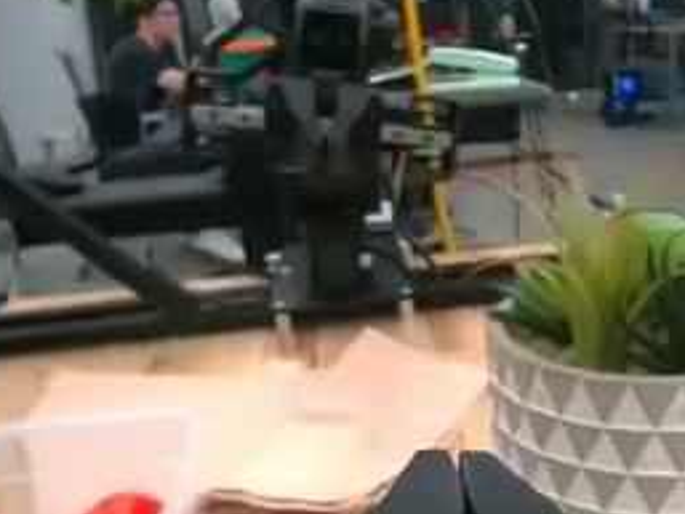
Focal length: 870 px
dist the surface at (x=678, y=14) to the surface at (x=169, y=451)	200.7 inches.
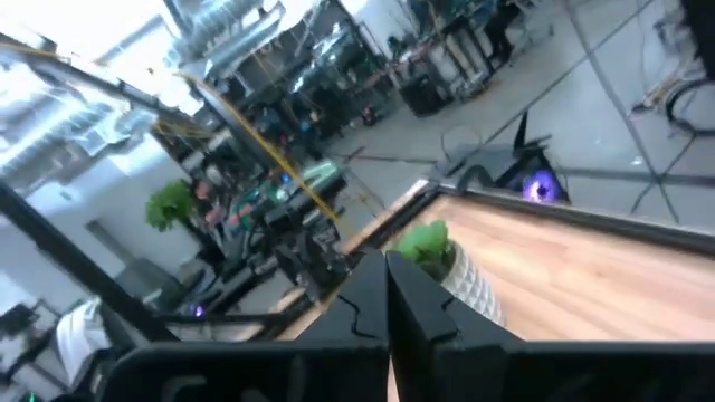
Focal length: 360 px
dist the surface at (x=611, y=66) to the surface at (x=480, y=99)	55.3 inches.
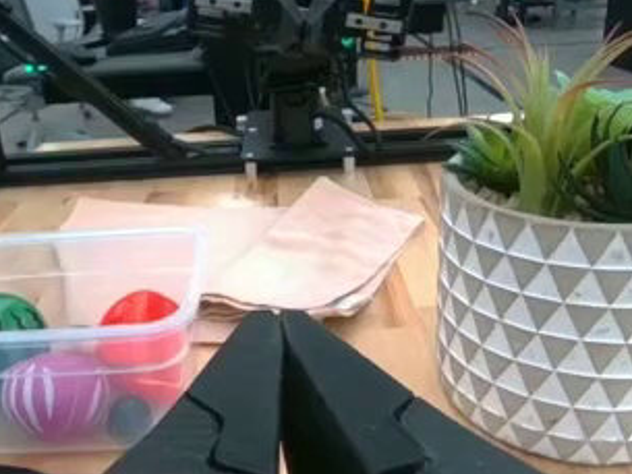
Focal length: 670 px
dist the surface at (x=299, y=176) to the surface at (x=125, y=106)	8.1 inches.
